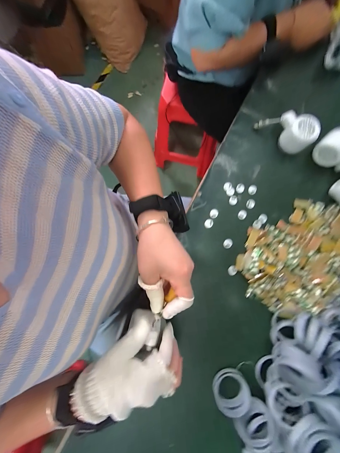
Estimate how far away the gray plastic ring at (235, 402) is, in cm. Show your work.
Endpoints: (231, 367), (231, 418)
True size ≈ 9.2 cm
Size in pixels = 418 - 367 = 51 px
Focal length ≈ 180 px
Depth = focal length * true size / size in pixels = 180 * 9.2 / 51 = 32.5 cm
